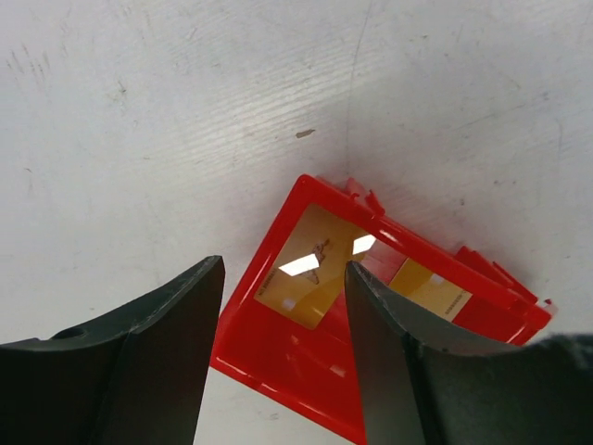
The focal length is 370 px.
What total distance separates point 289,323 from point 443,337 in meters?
0.199

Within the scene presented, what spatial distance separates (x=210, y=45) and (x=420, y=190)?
16.3cm

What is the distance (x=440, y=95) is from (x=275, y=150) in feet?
0.355

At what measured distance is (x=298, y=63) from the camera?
0.225 m

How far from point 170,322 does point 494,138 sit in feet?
0.726

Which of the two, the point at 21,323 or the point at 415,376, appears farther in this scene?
the point at 21,323

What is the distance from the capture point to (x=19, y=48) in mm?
237

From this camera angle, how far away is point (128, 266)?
277 mm

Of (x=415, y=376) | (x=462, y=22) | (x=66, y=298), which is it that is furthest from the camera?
(x=66, y=298)

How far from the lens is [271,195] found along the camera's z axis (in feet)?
0.821

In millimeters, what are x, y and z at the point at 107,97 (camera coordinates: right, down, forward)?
(-125, -86, 241)

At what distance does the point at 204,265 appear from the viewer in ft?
0.437

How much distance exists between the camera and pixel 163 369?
0.284 ft

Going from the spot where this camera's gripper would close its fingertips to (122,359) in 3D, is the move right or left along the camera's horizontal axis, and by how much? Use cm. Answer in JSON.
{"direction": "left", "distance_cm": 2.7}

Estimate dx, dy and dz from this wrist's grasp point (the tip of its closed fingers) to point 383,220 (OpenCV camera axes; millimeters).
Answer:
(47, -20, 22)

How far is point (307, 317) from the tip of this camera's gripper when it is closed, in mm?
130

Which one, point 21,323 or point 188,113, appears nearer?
point 188,113

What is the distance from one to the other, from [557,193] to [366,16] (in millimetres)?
164

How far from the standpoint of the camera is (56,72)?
24.0 centimetres

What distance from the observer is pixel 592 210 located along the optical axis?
23.3cm

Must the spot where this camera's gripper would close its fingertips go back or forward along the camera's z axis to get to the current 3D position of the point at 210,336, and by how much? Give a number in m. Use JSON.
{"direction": "back", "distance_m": 0.019}

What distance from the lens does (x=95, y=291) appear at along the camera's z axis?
286 mm

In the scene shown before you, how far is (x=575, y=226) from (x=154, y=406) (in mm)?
270

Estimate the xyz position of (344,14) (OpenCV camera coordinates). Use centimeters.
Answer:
(2.9, -12.6, 21.5)

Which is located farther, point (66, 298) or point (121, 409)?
point (66, 298)

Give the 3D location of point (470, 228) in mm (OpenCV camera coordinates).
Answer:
(118, 1, 244)

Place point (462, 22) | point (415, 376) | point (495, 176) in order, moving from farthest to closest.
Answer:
point (495, 176), point (462, 22), point (415, 376)
